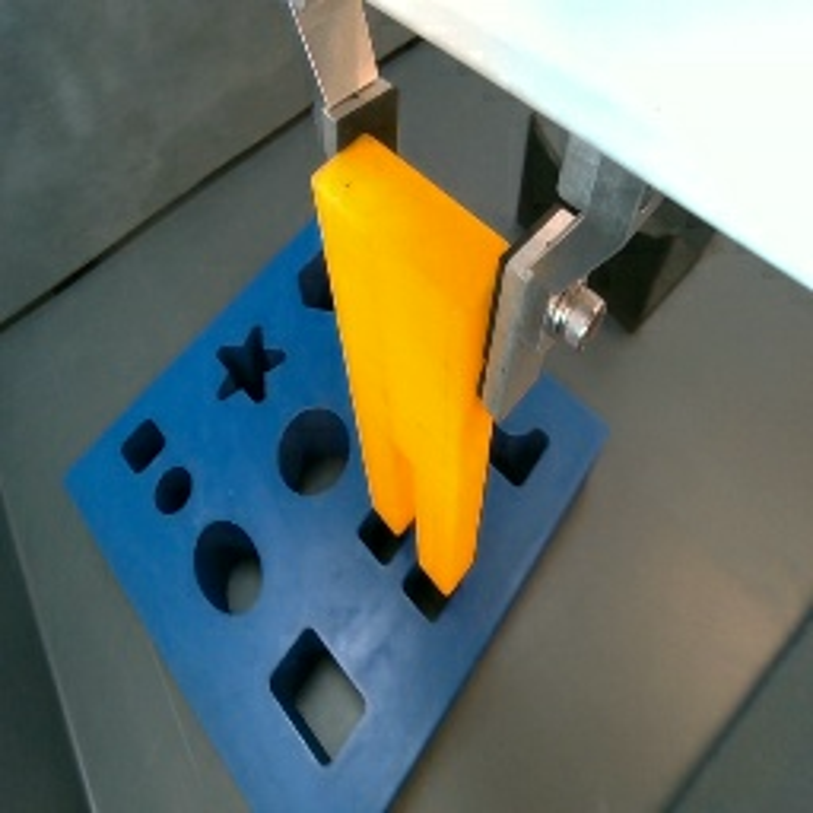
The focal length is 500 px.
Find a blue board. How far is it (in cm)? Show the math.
Pixel: (239, 471)
Opposite edges: (124, 413), (483, 647)
Size in the image = sqrt((483 - 124)**2 + (647 - 413)**2) = 429 px
Actual size ~ 23.6 cm
Distance = focal length * actual size / size in the image = 500 * 23.6 / 429 = 27.5 cm
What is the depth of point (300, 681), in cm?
27.8
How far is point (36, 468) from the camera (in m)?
0.35
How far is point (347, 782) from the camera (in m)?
0.22
